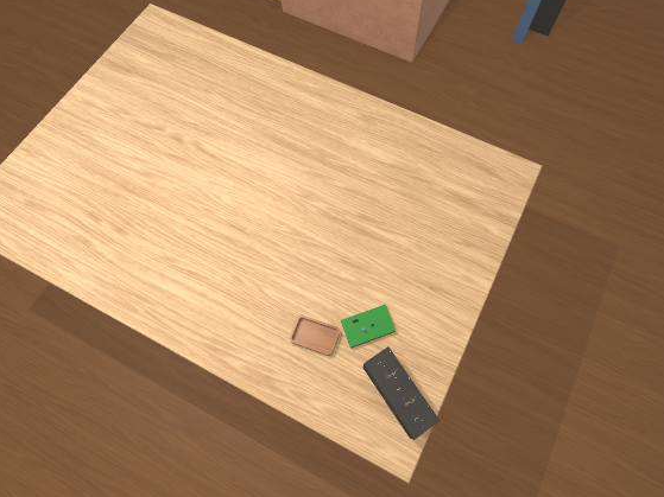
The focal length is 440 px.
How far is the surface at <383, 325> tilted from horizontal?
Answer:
Approx. 0 degrees
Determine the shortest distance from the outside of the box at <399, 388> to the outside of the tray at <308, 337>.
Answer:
Approx. 2.4 inches
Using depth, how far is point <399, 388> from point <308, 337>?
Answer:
Approx. 7.7 inches
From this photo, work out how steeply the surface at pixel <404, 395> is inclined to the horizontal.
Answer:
Approx. 0 degrees
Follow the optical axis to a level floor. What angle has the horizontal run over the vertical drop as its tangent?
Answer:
Approx. 21 degrees
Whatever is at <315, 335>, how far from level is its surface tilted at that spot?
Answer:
Approx. 0 degrees
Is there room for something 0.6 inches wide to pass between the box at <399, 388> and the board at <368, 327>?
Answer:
Yep
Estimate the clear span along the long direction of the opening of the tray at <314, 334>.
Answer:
Approx. 2.9 inches
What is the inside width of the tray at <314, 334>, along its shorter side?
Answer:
Approx. 1.7 inches
